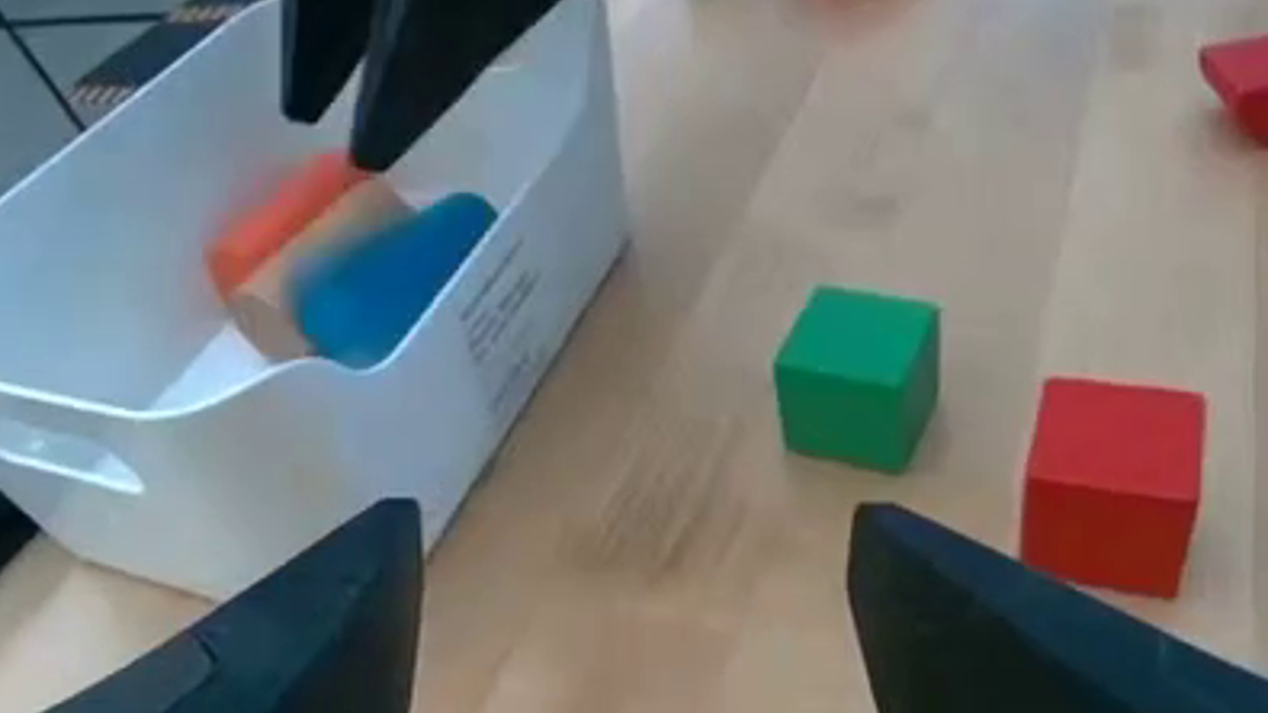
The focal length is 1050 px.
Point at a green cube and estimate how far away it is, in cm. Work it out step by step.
Position in the image: (855, 374)
Edges: (839, 460), (873, 290)
Apparent size = √((873 - 839)² + (460 - 290)²) = 173 px
Actual size ≈ 4.1 cm
Distance from the camera = focal length · actual size / apparent size = 1050 · 4.1 / 173 = 24.9 cm
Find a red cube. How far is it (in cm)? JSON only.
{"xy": [1112, 476], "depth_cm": 19.4}
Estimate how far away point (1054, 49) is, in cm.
36.6
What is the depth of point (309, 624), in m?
0.077
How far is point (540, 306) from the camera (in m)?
0.290
